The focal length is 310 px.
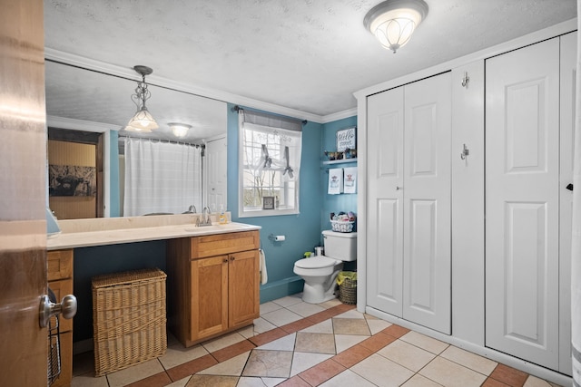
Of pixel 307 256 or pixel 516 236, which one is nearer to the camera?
pixel 516 236

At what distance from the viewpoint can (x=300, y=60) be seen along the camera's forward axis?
237cm

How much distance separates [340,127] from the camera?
12.9 ft

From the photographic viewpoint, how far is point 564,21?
1877 millimetres

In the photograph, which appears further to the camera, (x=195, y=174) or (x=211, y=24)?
(x=195, y=174)

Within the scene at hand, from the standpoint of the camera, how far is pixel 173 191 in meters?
2.80

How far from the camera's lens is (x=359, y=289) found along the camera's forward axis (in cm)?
311

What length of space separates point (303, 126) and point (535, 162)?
97.7 inches

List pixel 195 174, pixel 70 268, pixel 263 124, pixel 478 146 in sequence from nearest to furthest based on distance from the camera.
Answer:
1. pixel 70 268
2. pixel 478 146
3. pixel 195 174
4. pixel 263 124

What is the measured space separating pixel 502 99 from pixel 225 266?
7.94 ft

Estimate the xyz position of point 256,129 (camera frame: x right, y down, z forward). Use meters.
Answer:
(-0.38, -0.73, 3.46)

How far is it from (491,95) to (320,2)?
1447 mm

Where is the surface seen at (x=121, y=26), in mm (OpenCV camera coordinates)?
(-1039, -1025, 1883)

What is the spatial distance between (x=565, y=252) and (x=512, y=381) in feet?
2.92

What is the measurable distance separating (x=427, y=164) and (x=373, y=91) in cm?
90

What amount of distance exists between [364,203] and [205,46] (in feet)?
6.45

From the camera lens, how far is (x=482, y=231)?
227cm

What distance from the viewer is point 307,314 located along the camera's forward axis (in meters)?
3.05

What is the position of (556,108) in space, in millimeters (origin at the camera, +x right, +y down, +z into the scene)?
(1687, -542, 1949)

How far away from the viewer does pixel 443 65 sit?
2.45 m

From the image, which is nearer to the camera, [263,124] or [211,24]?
[211,24]

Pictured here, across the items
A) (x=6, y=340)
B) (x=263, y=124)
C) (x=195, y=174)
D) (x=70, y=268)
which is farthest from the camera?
(x=263, y=124)

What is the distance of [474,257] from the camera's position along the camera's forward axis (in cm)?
231
